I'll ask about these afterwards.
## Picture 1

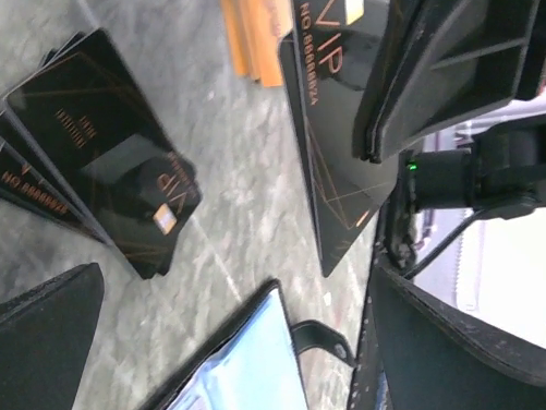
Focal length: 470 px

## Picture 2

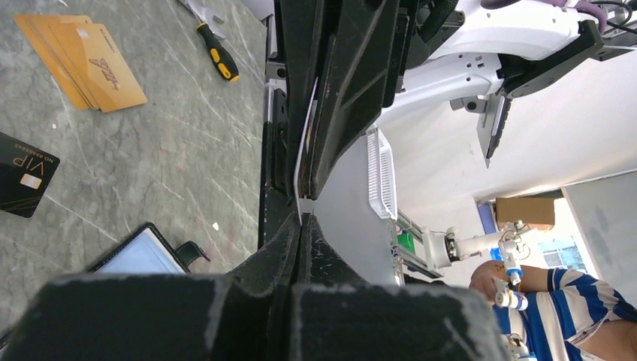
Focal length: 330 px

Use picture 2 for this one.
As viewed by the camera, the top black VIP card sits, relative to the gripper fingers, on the left.
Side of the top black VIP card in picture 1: left.
